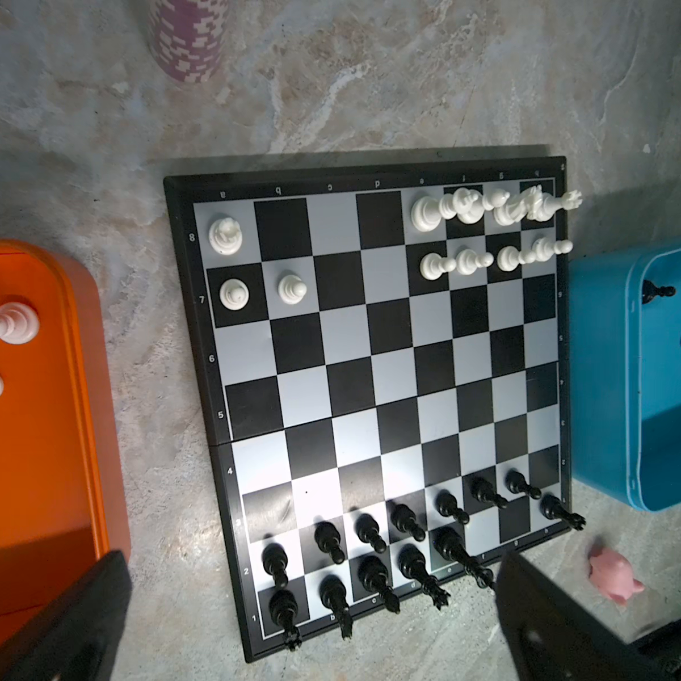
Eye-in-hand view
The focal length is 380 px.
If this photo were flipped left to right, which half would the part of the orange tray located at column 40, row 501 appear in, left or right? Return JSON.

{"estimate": "right"}

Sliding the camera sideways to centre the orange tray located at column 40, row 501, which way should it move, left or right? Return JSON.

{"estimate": "left"}

